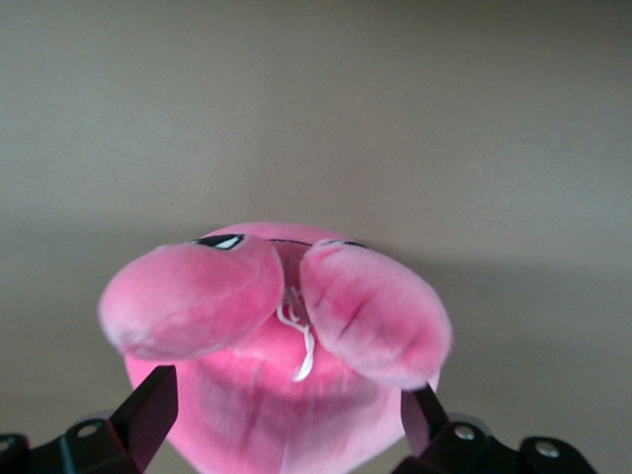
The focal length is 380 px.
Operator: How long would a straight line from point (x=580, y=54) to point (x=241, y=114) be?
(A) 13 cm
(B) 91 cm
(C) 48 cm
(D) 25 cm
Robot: D
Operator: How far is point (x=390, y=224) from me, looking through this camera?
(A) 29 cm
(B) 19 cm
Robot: A
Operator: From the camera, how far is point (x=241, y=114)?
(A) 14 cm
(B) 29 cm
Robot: B
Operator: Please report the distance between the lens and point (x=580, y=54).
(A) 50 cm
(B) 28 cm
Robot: B
